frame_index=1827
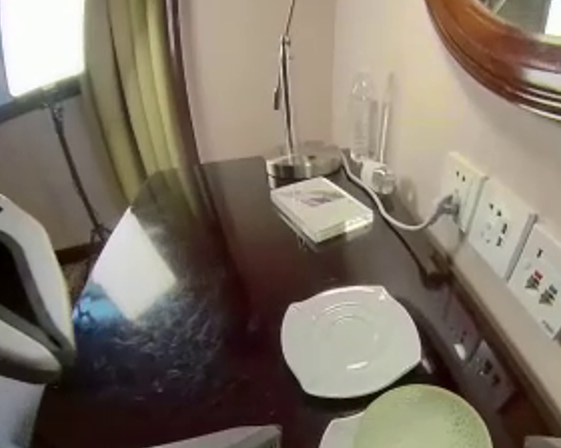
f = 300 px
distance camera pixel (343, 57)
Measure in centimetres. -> 104.6 centimeters
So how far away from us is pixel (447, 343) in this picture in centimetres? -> 27.7 centimeters
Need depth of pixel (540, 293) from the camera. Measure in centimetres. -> 21.2 centimeters
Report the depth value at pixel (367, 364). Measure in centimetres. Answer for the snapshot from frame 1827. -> 26.3 centimeters
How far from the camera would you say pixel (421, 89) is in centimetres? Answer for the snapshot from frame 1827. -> 47.2 centimeters
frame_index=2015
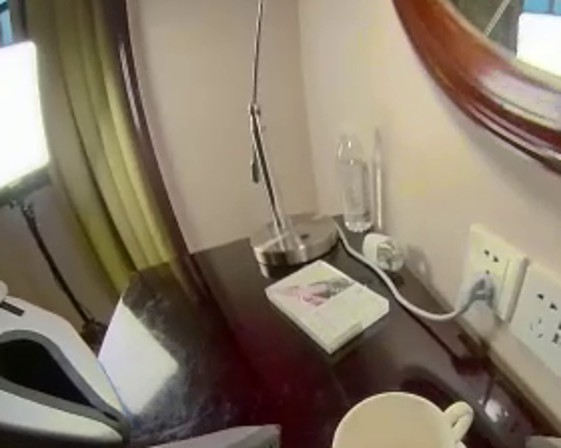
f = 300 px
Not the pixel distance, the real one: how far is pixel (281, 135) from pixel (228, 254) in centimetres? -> 68.5 centimeters
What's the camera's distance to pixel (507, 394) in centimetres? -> 22.8 centimeters
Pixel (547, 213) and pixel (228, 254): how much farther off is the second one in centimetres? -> 49.5 centimeters
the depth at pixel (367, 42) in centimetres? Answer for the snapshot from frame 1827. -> 76.0 centimeters
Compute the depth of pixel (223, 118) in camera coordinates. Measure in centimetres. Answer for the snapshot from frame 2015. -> 118.1 centimeters
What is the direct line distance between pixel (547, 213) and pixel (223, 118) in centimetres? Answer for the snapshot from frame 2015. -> 114.3 centimeters
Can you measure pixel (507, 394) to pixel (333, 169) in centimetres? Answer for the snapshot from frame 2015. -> 81.4 centimeters
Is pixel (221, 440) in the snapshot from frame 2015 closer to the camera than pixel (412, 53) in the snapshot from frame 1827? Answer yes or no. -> yes
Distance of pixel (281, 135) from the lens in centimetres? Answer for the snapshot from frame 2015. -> 122.6 centimeters
